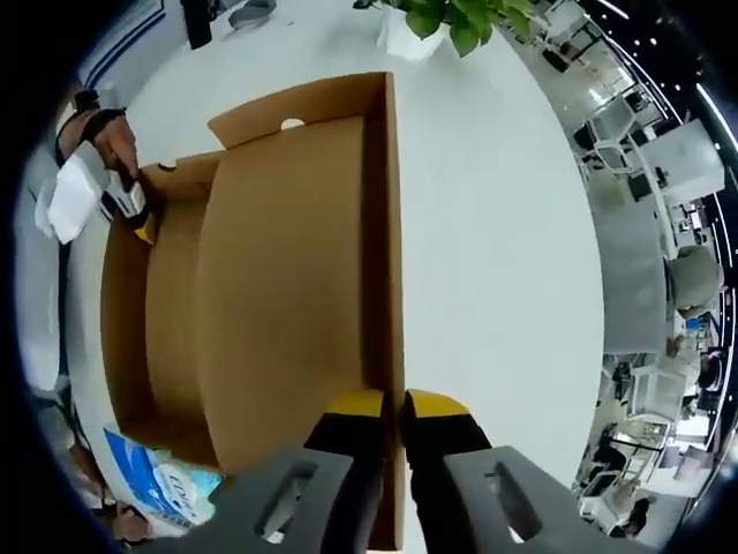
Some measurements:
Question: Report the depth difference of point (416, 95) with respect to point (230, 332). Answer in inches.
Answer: Roughly 8.0 in

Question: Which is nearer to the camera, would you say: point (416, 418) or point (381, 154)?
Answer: Point (416, 418)

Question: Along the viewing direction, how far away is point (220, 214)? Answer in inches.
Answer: Roughly 6.1 in

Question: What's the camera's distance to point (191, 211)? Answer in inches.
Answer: Roughly 8.3 in

